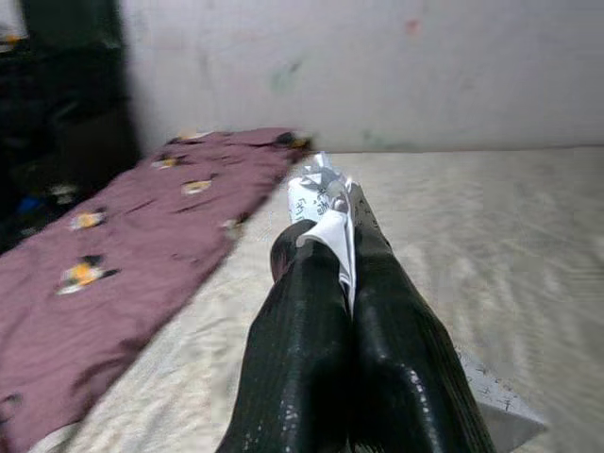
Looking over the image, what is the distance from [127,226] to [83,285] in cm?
23.5

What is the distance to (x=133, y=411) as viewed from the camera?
0.56 metres

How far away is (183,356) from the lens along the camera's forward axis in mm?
632

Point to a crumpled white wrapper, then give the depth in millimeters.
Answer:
[320, 193], 107 millimeters

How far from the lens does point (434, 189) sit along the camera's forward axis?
3.311 ft

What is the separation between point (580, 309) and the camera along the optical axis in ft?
1.99

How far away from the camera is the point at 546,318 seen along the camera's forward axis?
598 mm

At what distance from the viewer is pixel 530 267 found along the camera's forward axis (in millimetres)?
704

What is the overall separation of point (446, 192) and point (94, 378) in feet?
2.81

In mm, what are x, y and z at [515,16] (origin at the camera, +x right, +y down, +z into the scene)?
(577, -558, 1023)

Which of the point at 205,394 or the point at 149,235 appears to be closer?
the point at 205,394

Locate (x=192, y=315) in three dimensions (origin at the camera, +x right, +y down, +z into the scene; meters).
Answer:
(-0.199, 0.169, 0.716)

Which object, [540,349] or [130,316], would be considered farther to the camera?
[130,316]

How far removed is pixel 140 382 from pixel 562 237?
2.715ft

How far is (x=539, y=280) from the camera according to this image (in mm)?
672

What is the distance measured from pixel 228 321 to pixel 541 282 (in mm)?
552

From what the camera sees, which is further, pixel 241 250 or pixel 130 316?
pixel 241 250

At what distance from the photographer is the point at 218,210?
3.298 ft
